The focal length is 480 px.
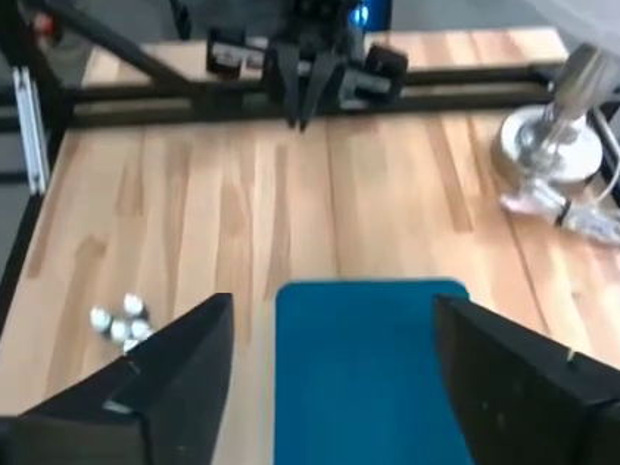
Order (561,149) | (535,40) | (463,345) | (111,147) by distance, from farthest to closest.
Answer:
(535,40)
(111,147)
(561,149)
(463,345)

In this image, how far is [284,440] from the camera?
44.7 cm

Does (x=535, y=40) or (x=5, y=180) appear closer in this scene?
(x=535, y=40)

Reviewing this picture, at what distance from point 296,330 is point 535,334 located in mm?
435

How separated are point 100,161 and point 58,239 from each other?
0.128 meters

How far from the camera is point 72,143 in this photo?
2.192 feet

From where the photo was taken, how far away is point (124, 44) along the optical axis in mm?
583

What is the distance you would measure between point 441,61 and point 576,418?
75.0cm

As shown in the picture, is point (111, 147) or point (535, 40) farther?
point (535, 40)

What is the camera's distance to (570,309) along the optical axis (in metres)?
0.521

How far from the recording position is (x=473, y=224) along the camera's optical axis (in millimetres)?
582

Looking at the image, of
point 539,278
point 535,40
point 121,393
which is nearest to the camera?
point 121,393

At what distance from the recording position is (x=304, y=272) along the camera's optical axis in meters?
0.548

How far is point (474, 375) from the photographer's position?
8.8 centimetres

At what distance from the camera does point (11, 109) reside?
698 mm

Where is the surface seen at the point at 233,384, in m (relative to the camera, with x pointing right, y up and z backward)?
(-0.077, -0.153, -0.478)

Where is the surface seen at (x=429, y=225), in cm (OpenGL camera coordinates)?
(14.3, 0.8, -58.2)

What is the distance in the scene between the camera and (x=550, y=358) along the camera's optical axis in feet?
0.243

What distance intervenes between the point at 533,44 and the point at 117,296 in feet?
2.316

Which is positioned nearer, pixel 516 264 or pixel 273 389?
pixel 273 389

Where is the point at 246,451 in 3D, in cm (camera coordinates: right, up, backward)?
(-5.9, -20.5, -44.4)

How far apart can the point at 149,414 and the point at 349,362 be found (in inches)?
17.65

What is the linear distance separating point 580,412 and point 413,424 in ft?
1.410
